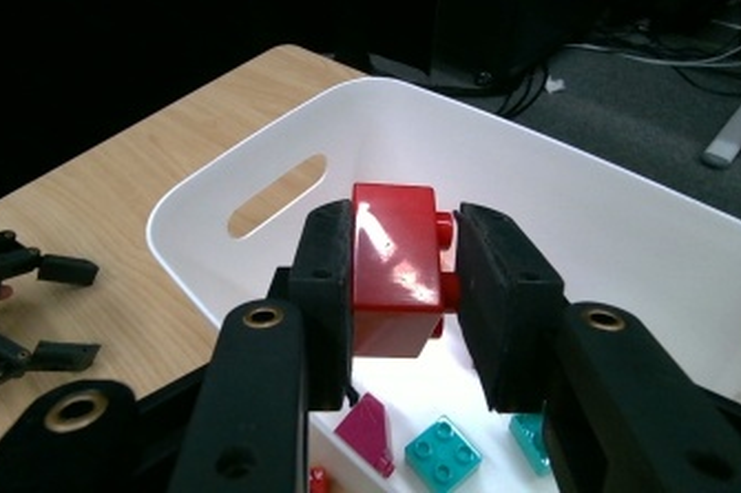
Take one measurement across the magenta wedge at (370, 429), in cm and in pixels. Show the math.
Real size: about 3.1 cm
Edges: (350, 410), (391, 450)
Apparent size = sqrt((391 - 350)^2 + (450 - 410)^2) = 57 px
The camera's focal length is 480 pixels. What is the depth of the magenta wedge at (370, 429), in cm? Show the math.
Distance = focal length * real size / apparent size = 480 * 3.1 / 57 = 26.1 cm
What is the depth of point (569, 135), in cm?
151.2
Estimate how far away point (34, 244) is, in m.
0.439
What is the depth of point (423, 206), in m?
0.114
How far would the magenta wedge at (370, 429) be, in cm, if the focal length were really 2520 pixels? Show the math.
Distance = focal length * real size / apparent size = 2520 * 3.1 / 57 = 137.1 cm
